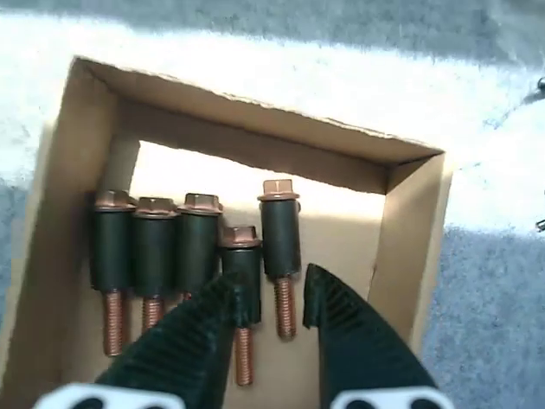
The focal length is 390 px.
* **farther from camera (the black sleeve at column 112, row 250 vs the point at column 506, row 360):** The point at column 506, row 360.
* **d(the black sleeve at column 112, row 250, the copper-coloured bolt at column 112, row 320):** 0.033 m.
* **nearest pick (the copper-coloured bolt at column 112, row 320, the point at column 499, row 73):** The copper-coloured bolt at column 112, row 320.
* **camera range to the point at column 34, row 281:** 0.145 m.
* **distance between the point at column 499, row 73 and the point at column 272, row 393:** 0.212 m.
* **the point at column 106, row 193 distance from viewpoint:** 0.173 m.
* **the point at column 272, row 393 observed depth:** 0.199 m.
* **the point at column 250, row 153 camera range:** 0.197 m.
